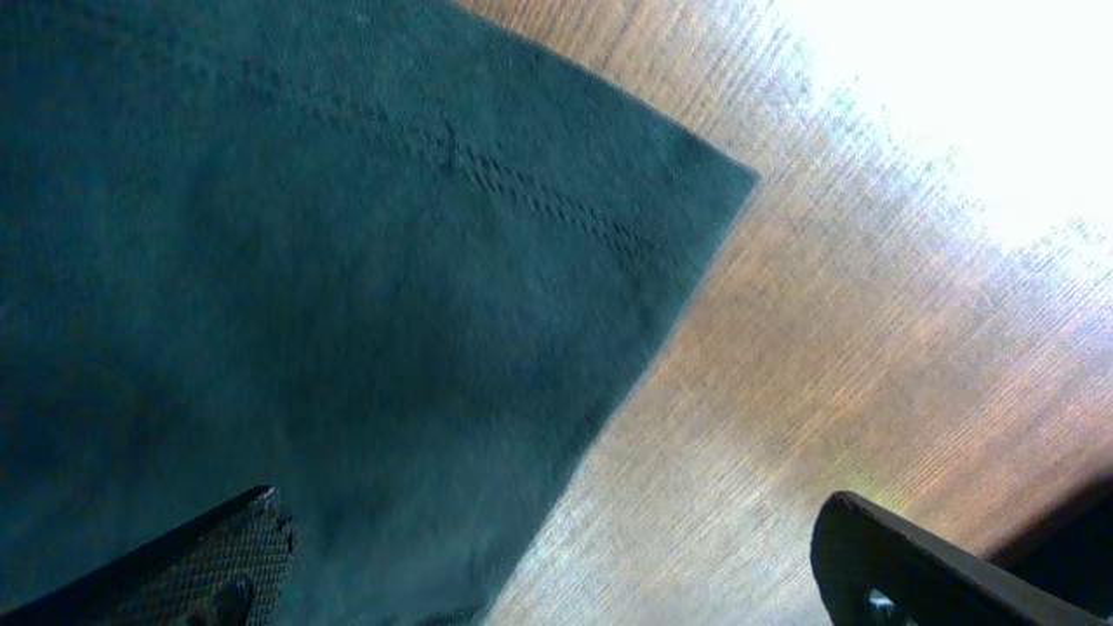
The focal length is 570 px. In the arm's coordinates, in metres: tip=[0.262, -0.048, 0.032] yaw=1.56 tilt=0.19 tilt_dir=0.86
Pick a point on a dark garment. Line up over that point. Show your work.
Dark garment: at (360, 232)
Spot straight below the gripper: (525, 367)
Offset right in the image ≈ -0.031 m
Offset up in the image ≈ 0.036 m
Image right, in the arm's axes = (cos(yaw), sin(yaw)) = (cos(1.56), sin(1.56)) = (0.011, 1.000)
Image up, in the arm's axes = (-sin(yaw), cos(yaw)) = (-1.000, 0.011)
Move = offset right × image right + offset up × image up = -0.031 × (0.011, 1.000) + 0.036 × (-1.000, 0.011) = (-0.036, -0.031) m
Target = tip + move = (0.262, -0.048) + (-0.036, -0.031) = (0.226, -0.079) m
Distance to move = √((-0.036)² + (-0.031)²) = 0.048 m
Already lined up (within 0.02 m)? 0.048 ≥ 0.02, so no
